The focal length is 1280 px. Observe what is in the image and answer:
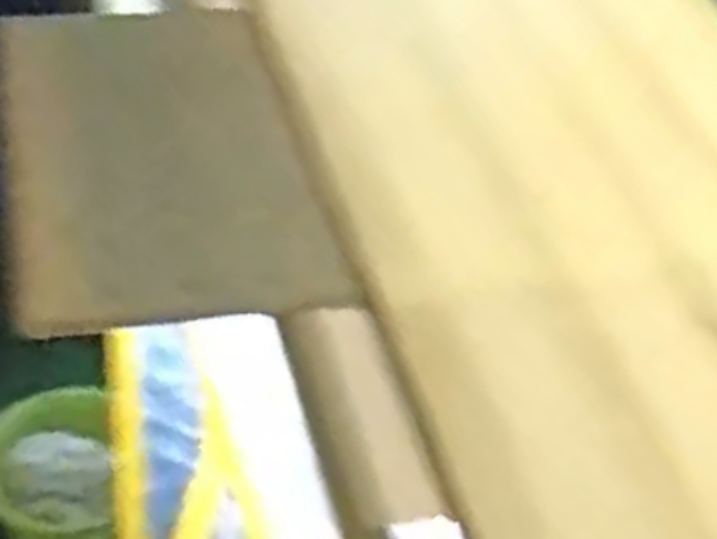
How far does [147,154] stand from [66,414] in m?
0.839

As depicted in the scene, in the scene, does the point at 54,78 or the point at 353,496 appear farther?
the point at 54,78

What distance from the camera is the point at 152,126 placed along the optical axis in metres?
0.968

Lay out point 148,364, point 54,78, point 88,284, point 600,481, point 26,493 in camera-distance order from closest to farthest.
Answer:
point 600,481, point 88,284, point 54,78, point 148,364, point 26,493

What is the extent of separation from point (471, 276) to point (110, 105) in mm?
454

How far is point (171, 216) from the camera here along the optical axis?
93.5 centimetres

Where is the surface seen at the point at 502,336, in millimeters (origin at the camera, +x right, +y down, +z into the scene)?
(66, 31, 588)

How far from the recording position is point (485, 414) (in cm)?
56.8

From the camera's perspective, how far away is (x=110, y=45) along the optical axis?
1.005 metres

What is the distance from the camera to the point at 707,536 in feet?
1.773

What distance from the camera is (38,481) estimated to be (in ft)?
5.450

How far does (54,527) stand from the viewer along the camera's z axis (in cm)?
165.9

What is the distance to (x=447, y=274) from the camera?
60.2cm

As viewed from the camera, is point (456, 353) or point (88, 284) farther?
point (88, 284)

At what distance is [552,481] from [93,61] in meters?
0.578

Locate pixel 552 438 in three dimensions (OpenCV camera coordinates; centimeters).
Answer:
(8.5, 7.4, 56.6)

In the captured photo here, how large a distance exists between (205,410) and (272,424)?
0.080 metres

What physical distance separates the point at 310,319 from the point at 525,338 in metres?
0.269

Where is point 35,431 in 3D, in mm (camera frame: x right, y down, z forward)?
(-434, 217, 1691)

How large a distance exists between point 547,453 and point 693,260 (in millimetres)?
161

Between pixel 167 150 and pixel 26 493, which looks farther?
pixel 26 493

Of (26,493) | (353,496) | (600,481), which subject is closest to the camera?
(600,481)

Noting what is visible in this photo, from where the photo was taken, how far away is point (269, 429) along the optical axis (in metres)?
1.087
